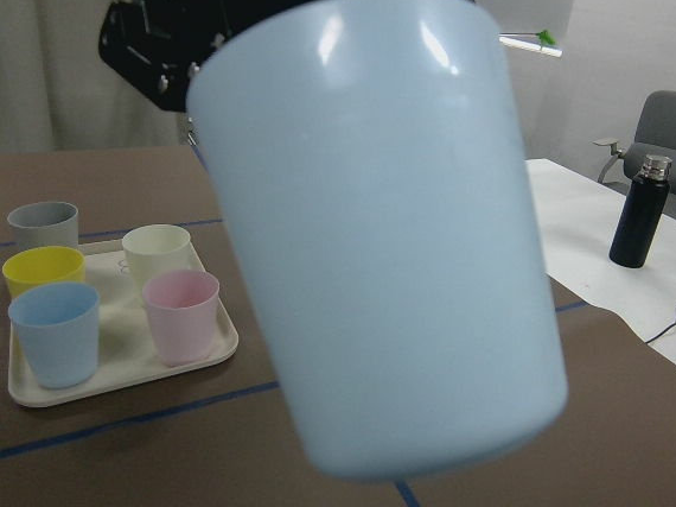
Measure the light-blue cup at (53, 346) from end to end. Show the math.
Physical span ≈ 10.1 cm
Endpoints: (53, 283), (53, 387)
Span in pixels = 387 − 283 = 104 px
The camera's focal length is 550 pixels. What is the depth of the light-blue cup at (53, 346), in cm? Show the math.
Distance = focal length × physical span ÷ span in pixels = 550 × 10.1 ÷ 104 = 53.4 cm
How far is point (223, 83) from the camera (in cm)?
12.3
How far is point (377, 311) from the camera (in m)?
0.116
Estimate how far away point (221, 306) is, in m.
0.676
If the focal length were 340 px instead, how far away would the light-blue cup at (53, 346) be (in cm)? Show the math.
Distance = focal length × physical span ÷ span in pixels = 340 × 10.1 ÷ 104 = 33.0 cm
